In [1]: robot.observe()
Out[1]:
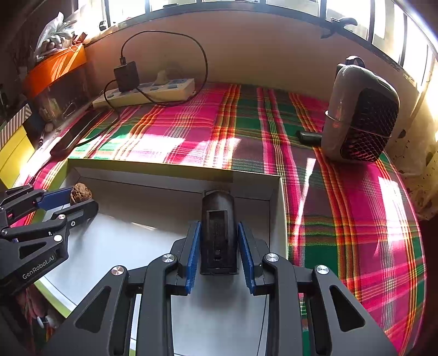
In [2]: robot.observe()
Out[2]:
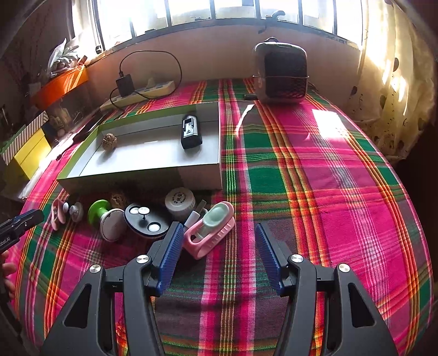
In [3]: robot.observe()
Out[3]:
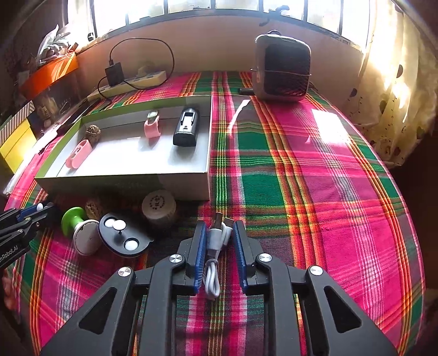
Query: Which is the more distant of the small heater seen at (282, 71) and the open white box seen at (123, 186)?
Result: The small heater.
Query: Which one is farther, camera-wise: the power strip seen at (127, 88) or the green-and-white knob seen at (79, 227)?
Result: The power strip.
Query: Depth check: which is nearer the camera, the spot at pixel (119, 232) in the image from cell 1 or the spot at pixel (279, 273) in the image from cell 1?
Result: The spot at pixel (279, 273) in the image from cell 1.
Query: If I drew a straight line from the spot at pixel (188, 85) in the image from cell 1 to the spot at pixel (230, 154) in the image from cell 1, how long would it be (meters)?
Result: 0.201 m.
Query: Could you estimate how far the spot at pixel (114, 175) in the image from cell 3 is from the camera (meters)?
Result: 0.119 m.
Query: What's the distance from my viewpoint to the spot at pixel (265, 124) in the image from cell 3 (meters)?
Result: 0.228 m.
